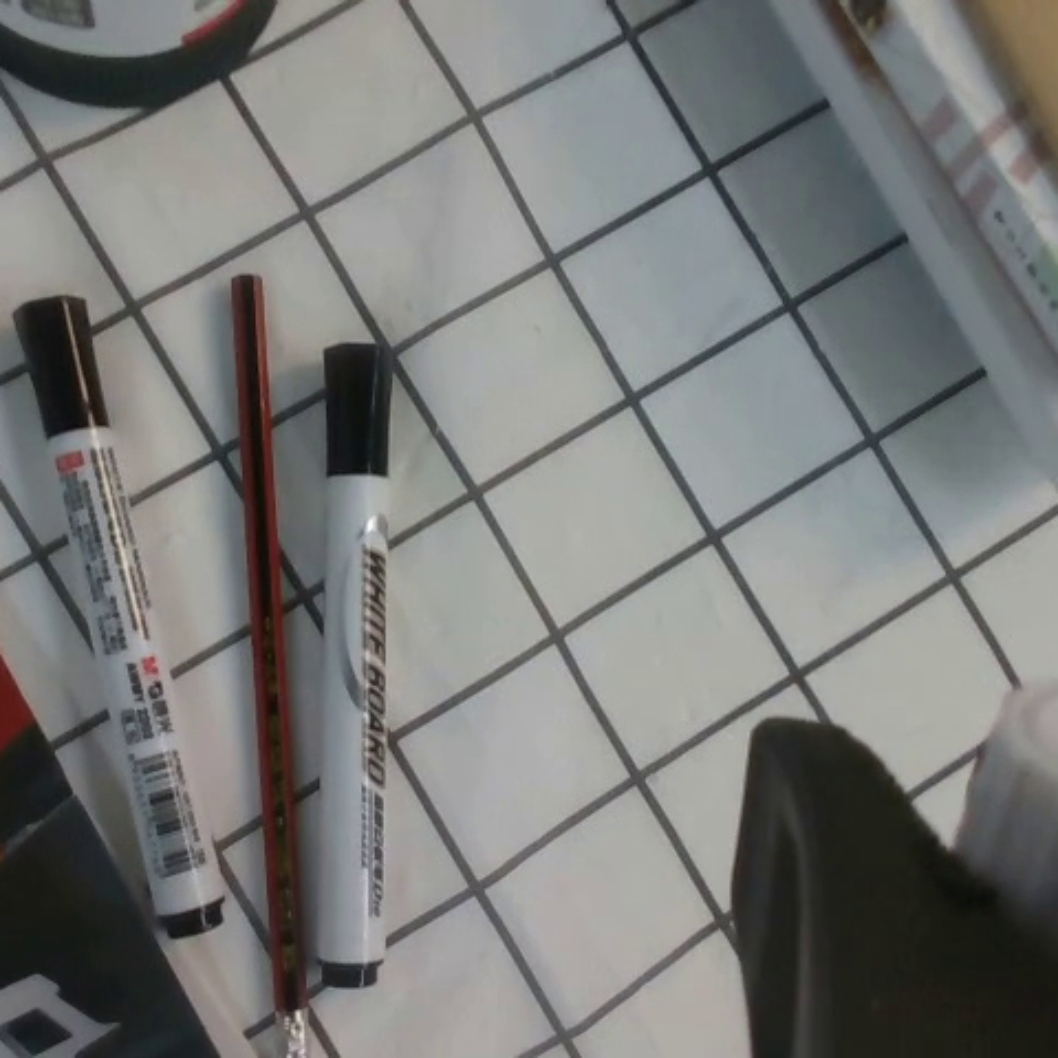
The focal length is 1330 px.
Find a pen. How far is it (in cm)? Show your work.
Location: (184, 880)
Endpoints: (45, 301), (194, 934)
Apparent size = √((194 − 45)² + (934 − 301)²) = 650 px
Real size ≈ 14.2 cm
Depth = focal length × real size ÷ apparent size = 1330 × 14.2 ÷ 650 = 29.1 cm
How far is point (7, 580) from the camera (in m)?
0.304
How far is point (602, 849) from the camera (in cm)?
31.2
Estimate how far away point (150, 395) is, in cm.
31.2
